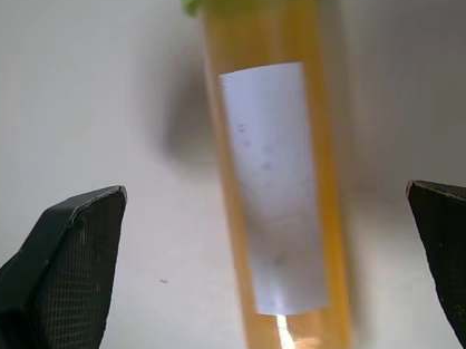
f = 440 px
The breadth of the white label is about 1.7 centimetres.
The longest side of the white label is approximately 5.8 centimetres.
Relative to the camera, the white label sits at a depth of 9.6 centimetres.
